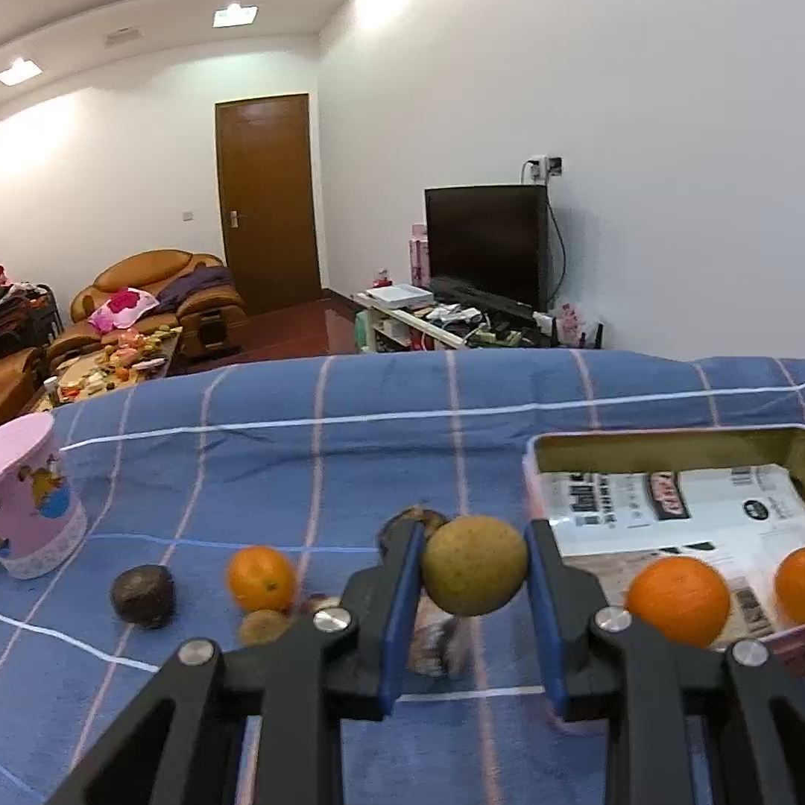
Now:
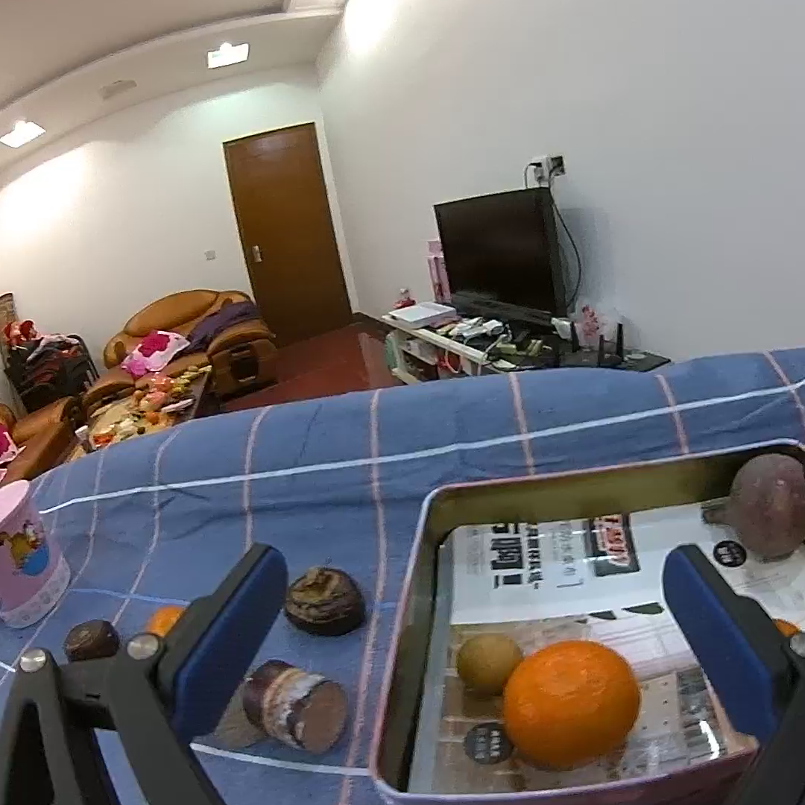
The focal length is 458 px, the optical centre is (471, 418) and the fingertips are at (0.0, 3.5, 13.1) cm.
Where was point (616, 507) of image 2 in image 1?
[667, 466]
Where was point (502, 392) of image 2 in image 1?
[569, 363]
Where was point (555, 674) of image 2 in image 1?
[672, 580]
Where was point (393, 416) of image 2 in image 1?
[471, 374]
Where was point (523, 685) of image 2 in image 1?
[644, 592]
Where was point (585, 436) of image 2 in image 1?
[643, 407]
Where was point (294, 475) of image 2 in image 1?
[376, 421]
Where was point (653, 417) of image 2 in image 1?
[694, 397]
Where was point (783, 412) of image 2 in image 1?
[790, 406]
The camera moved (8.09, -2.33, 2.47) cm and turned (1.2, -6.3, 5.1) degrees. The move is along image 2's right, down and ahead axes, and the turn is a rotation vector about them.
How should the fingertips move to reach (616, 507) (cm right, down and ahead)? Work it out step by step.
Same point in image 1: (667, 466)
Lens distortion: too large to triangulate
Estimated depth ≈ 23.0 cm
Right of the camera ≈ 7.6 cm
Down from the camera ≈ 4.7 cm
From the fingertips = (right, down, depth) − fingertips = (7.6, 4.7, 23.0) − (0.0, 3.5, 13.1) = (7.6, 1.2, 9.9) cm
Between the fingers? no
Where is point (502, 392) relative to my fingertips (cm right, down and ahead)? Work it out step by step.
Same point in image 1: (569, 363)
Lens distortion: small
With the camera's turn undone = (569, 363) rotated by (-1.2, 6.3, -5.1) degrees = (618, 360)
Shift in x = 618 − 502 = 116 px
Pixels from centre = 618 − 471 = 147 px
Depth = (focal length × move right − pixels from centre × move ahead) / shift = (458 × 8.09 − 147 × 2.47) / 116 = (3705.22 − 363.09) / 116 = 3342.13 / 116 = 28.8 cm
Right of the camera = (x − centre x) × depth / focal length = (502 − 471) × 28.8 / 458 = 1.9 cm
Down from the camera = (y − centre y) × depth / focal length = (392 − 418) × 28.8 / 458 = -1.6 cm
From the fingertips = (right, down, depth) − fingertips = (1.9, -1.6, 28.8) − (0.0, 3.5, 13.1) = (1.9, -5.1, 15.7) cm
Between the fingers? no
